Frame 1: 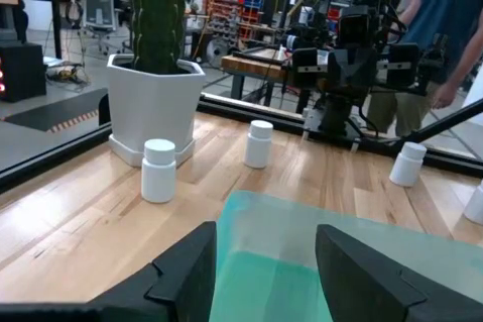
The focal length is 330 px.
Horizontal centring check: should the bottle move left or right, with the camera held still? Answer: right
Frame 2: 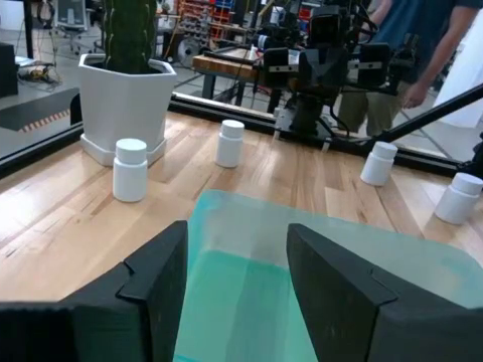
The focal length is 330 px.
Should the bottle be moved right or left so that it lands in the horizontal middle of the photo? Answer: right
